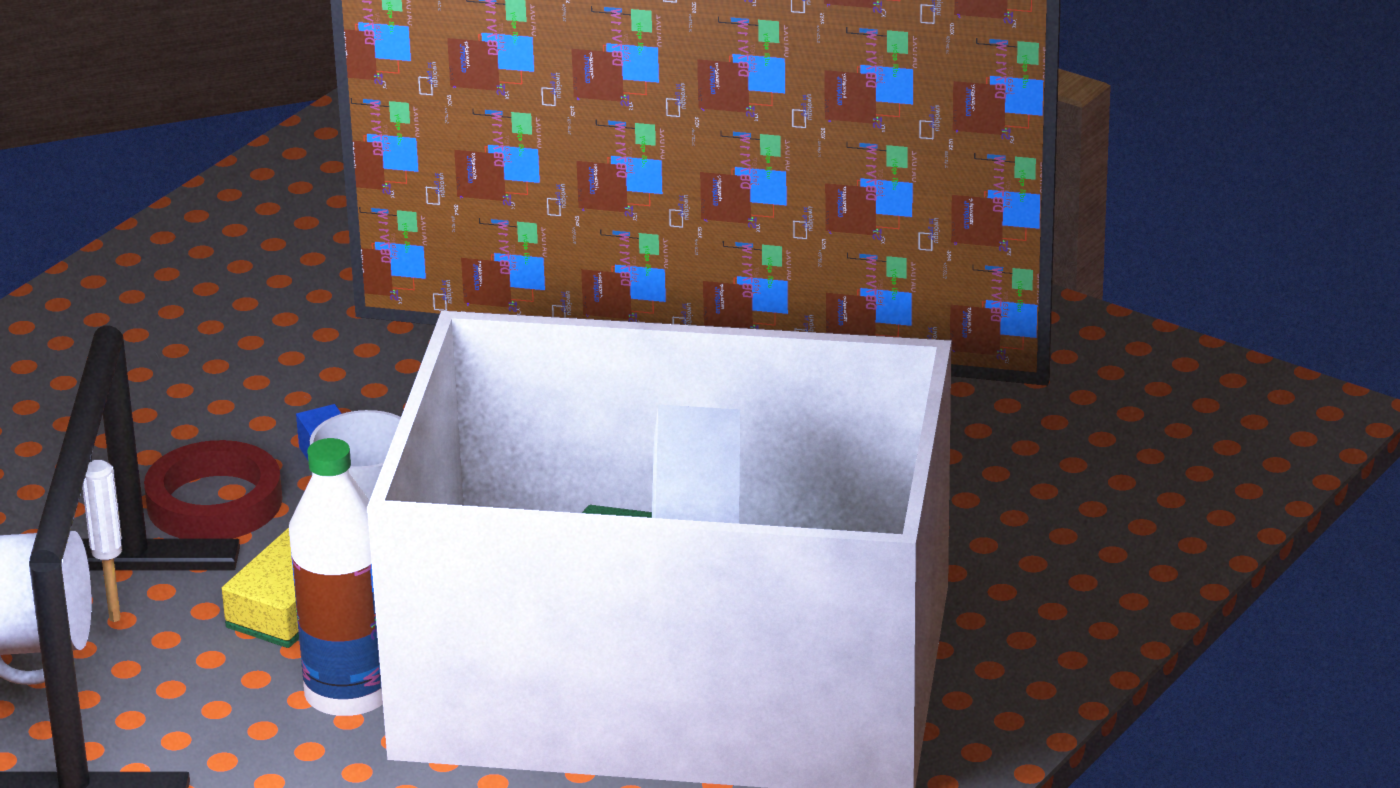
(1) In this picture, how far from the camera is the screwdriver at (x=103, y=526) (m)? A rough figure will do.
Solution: I'd say 3.0 m.
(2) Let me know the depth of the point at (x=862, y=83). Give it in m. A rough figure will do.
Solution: It's roughly 3.0 m from the lens.
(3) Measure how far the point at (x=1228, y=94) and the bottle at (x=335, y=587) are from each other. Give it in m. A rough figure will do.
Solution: I'd say 2.9 m.
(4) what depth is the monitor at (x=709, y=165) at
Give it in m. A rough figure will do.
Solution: Approximately 3.1 m.
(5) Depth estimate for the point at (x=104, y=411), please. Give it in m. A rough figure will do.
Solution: 3.1 m.
